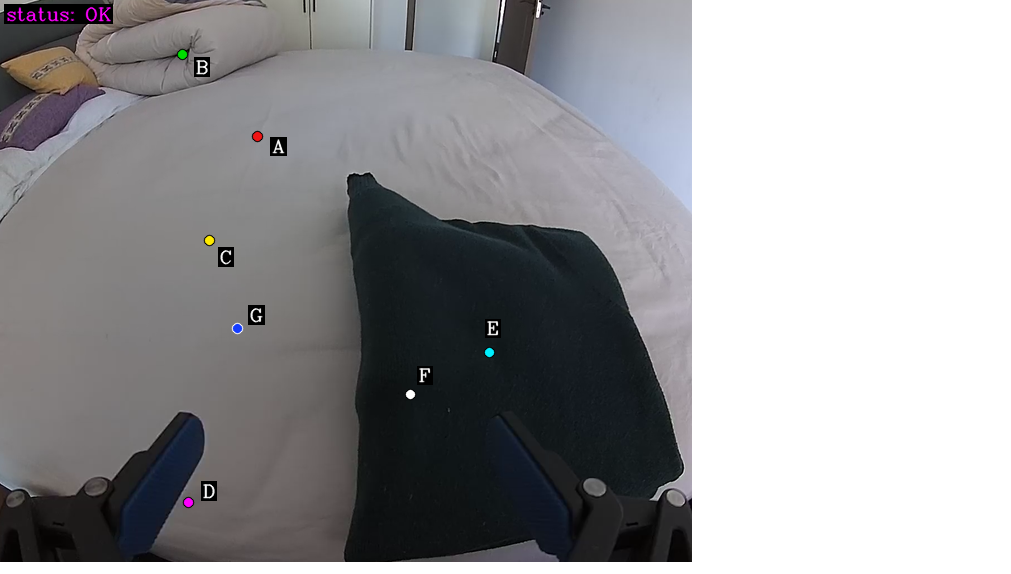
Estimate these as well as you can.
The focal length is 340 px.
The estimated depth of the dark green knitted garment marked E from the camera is 190 millimetres.
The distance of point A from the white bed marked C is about 253 millimetres.
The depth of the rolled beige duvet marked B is 808 millimetres.
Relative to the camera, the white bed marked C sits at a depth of 320 millimetres.
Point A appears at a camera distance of 489 millimetres.
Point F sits 177 millimetres from the camera.
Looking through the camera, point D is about 156 millimetres away.
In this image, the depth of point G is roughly 248 millimetres.
